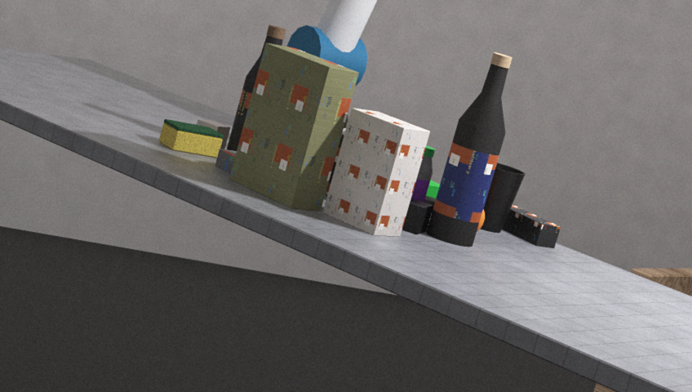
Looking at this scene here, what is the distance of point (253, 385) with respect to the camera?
15.162 feet

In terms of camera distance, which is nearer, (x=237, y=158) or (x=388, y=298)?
(x=237, y=158)

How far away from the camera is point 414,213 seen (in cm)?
276.3

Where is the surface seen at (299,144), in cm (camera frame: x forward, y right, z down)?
(268.6, -7.0, -7.7)

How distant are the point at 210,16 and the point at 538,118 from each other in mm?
1274

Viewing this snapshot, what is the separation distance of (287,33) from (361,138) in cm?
313.3

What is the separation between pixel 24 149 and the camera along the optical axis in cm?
554.1

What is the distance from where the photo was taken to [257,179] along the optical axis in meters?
2.747

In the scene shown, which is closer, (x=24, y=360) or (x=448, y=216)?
(x=448, y=216)

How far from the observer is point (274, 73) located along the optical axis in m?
2.738

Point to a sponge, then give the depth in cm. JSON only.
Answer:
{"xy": [191, 138], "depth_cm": 292.2}

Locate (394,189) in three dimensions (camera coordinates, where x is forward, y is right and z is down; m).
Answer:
(2.661, 0.073, -0.010)

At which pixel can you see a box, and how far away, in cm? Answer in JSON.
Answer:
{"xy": [293, 126], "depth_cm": 269.9}

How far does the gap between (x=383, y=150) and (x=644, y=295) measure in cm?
49.0

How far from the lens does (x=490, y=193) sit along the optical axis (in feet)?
9.746

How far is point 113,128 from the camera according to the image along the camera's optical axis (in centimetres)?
296.5

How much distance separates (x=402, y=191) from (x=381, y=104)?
130.39 inches

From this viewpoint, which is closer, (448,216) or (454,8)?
(448,216)

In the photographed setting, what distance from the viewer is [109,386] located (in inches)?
168.23
